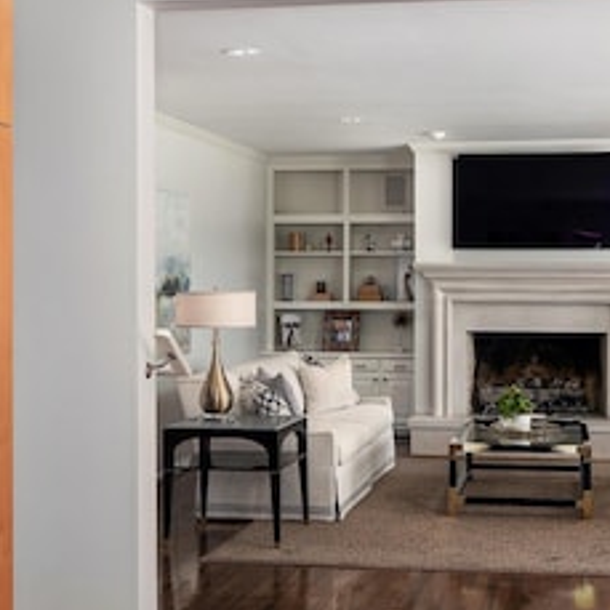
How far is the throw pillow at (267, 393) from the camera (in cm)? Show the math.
Edges: (241, 402), (294, 402)
Physical span ≈ 28.4 cm
Span in the image = 294 − 241 = 53 px
Focal length ≈ 1190 px
Distance from the camera = focal length × physical span ÷ span in the image = 1190 × 28.4 ÷ 53 = 637.7 cm
